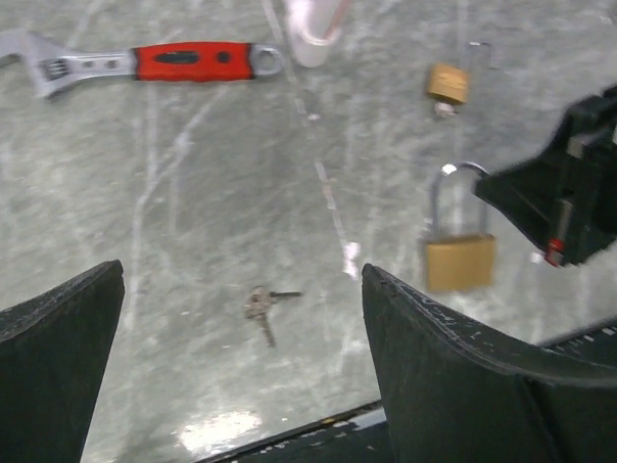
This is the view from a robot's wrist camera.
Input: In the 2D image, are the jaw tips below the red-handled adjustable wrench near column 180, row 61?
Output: yes
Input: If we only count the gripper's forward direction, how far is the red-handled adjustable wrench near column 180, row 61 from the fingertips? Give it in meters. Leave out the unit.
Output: 0.27
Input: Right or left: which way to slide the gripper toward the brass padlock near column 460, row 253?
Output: right
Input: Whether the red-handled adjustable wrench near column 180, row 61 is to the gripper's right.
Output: no
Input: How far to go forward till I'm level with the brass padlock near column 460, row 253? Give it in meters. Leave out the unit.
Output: 0.14
